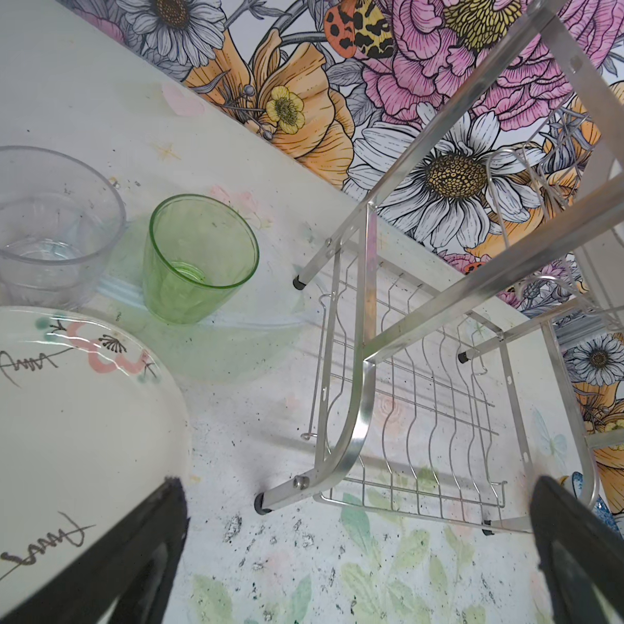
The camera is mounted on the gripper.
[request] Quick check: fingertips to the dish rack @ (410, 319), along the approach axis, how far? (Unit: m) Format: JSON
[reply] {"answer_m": 0.124}
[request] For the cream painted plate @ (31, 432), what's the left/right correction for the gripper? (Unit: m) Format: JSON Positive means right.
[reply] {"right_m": -0.218}
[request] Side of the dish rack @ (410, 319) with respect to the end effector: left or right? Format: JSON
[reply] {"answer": "right"}
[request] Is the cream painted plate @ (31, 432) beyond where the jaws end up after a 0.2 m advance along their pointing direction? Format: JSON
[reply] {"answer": false}
